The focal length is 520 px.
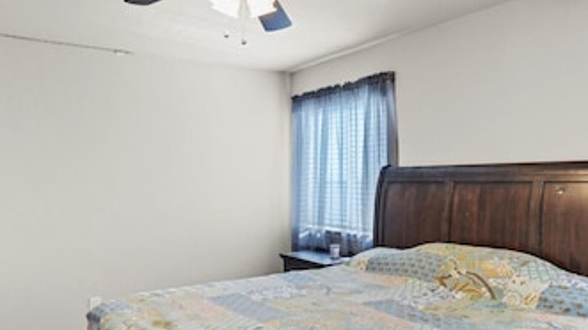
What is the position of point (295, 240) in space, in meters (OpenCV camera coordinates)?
(0.03, 0.76, 5.22)

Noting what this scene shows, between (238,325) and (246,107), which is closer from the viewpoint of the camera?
(238,325)

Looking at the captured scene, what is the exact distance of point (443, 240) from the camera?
3.47m

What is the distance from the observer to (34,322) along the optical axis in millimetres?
4102

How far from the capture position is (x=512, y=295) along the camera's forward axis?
2.55 metres

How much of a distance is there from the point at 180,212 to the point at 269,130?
1224 millimetres

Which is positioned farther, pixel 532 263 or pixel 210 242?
pixel 210 242

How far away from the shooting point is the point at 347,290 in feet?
9.59

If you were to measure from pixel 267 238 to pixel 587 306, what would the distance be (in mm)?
3407

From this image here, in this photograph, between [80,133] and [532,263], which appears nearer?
[532,263]

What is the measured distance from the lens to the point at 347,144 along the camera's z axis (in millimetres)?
4608

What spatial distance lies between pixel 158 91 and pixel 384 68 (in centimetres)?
199

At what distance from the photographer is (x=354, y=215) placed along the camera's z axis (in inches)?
178

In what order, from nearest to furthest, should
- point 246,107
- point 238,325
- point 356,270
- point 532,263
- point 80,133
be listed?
point 238,325 < point 532,263 < point 356,270 < point 80,133 < point 246,107

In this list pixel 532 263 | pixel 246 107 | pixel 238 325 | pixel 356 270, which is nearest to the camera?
pixel 238 325

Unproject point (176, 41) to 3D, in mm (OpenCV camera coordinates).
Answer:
(-923, -979, 4230)

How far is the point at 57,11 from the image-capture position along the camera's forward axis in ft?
11.6

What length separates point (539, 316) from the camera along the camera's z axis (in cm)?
228

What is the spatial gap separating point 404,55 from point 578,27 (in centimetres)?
139

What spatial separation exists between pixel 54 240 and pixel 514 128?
353 centimetres

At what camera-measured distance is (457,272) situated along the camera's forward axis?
2865mm

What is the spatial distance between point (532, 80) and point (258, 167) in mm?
2832

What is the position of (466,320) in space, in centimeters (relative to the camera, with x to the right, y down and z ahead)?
(77, 69, 227)
